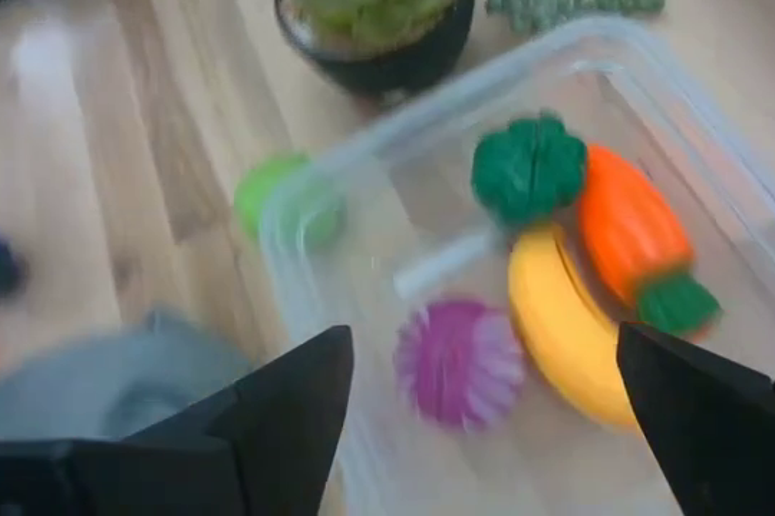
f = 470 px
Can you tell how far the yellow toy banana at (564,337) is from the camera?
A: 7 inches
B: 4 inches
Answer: A
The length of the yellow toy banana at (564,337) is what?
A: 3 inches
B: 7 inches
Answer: A
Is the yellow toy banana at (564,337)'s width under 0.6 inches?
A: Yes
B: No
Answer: B
